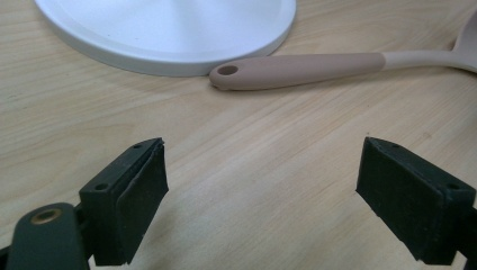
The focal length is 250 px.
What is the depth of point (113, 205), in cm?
6.2
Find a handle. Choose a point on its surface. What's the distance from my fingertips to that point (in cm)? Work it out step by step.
Where the fingertips would meet: at (259, 151), depth ≈ 11.4 cm
Handle: at (266, 72), depth ≈ 16.0 cm
Forward = object depth − fingertip depth = 16.0 − 11.4 = 4.6 cm
Right of the fingertips ≈ 0.8 cm
Down from the fingertips ≈ -4.9 cm
Straight-line distance = √(forward² + right² + down²) = √(4.6² + 0.8² + (-4.9)²) = 6.8 cm
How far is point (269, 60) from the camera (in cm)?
16.4
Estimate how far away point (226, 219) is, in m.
0.121
